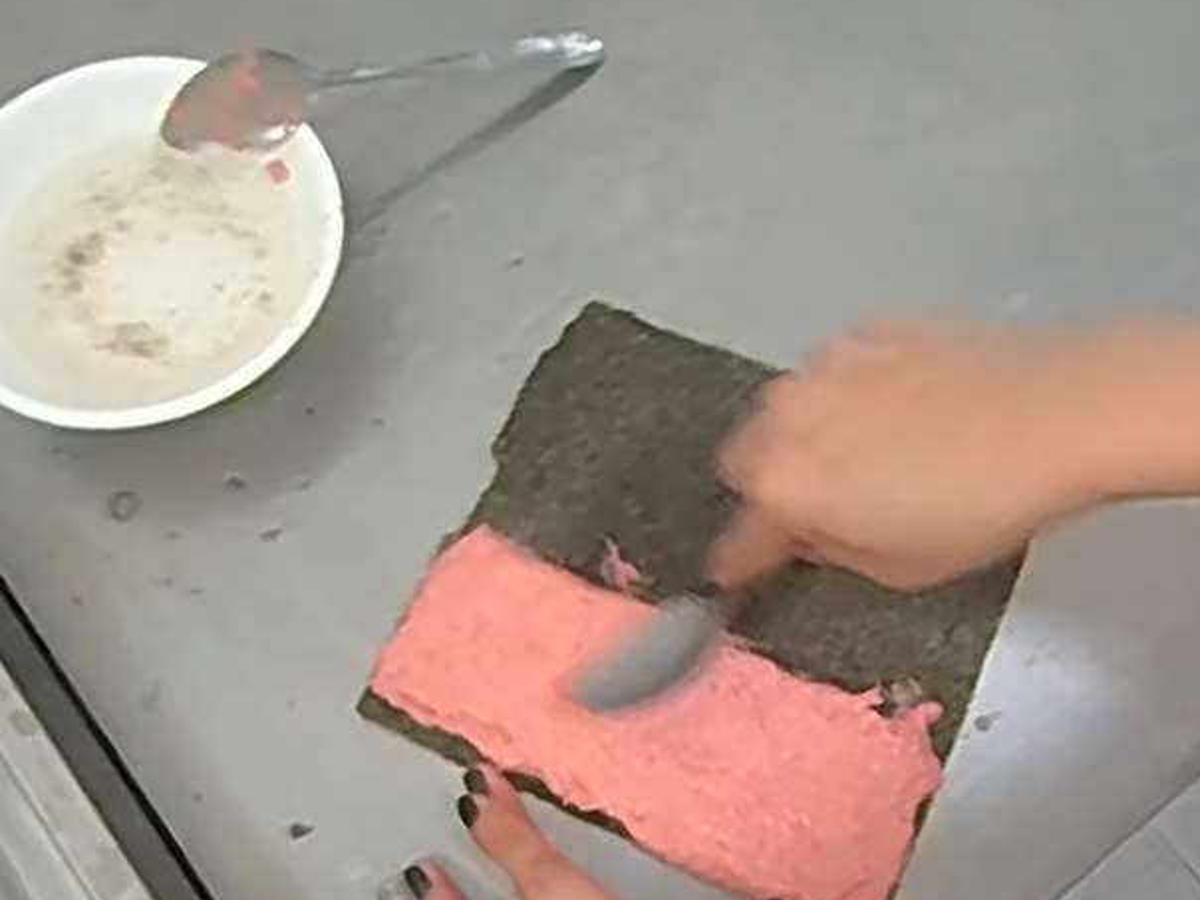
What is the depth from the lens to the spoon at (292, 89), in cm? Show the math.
Edges: (176, 94), (592, 69)
Real size across the view ~ 16.2 cm
Size in the image = sqrt((592 - 176)**2 + (94 - 69)**2) = 417 px
Focal length ~ 1410 px
Distance = focal length * real size / size in the image = 1410 * 16.2 / 417 = 54.8 cm
